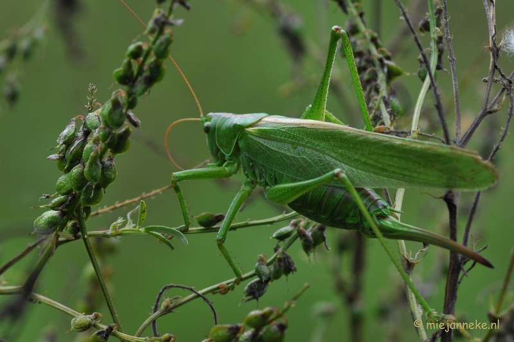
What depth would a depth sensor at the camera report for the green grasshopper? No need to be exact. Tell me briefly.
Roughly 11 centimetres from the viewpoint.
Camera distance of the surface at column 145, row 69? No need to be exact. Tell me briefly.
8 centimetres, roughly.
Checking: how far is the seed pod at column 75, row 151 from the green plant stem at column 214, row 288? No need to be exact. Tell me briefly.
Best guess: 3 centimetres.
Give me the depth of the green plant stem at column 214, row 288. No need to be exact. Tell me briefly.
Approximately 9 centimetres.
